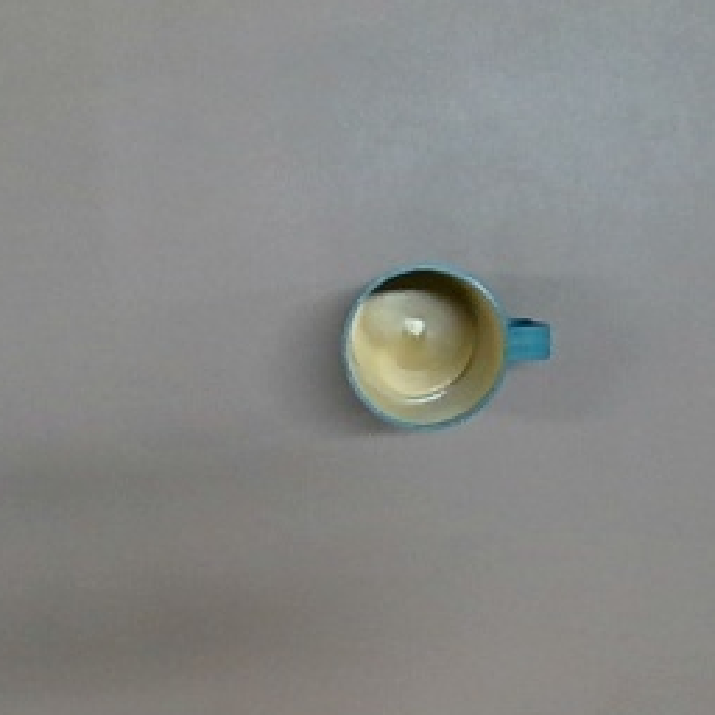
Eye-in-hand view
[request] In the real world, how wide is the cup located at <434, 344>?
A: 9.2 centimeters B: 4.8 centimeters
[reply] A
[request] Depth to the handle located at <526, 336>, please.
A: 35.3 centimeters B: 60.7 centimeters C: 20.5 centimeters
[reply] B
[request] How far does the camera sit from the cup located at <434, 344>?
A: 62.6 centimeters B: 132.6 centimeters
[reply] A
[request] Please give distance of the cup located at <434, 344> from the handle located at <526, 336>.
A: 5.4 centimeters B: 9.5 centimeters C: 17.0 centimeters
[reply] A
